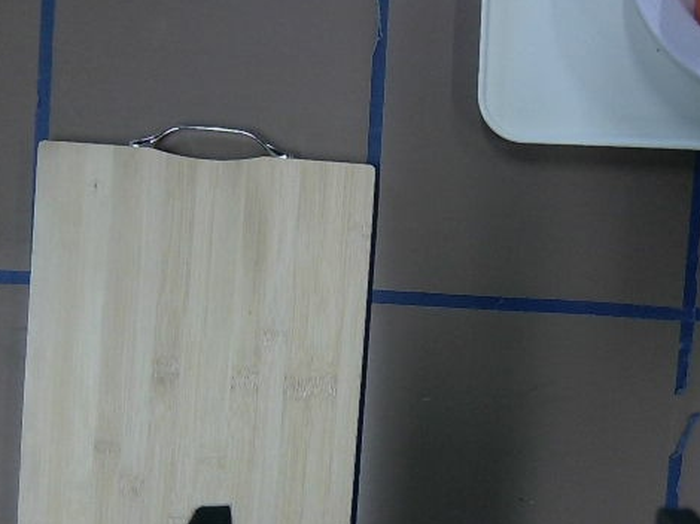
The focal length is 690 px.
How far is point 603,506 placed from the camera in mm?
502

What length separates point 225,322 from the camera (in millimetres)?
509

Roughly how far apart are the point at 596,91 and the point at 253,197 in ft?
0.86

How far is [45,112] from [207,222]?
0.14 m

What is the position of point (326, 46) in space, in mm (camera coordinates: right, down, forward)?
(-17, -157, 511)

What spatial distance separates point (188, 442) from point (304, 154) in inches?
9.07

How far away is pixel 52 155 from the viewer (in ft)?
1.68

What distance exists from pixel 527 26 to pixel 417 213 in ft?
0.52

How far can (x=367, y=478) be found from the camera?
511 mm

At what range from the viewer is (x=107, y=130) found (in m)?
0.52

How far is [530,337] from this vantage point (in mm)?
505

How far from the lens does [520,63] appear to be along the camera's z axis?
1.654ft

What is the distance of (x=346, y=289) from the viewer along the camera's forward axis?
0.51m

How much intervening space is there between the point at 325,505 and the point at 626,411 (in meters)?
0.23

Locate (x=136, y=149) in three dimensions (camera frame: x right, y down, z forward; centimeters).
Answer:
(-15.5, -8.1, 51.0)

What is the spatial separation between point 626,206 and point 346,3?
0.831ft

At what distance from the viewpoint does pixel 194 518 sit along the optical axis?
0.14 m

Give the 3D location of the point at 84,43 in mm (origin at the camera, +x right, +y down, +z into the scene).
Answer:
(-193, -159, 517)
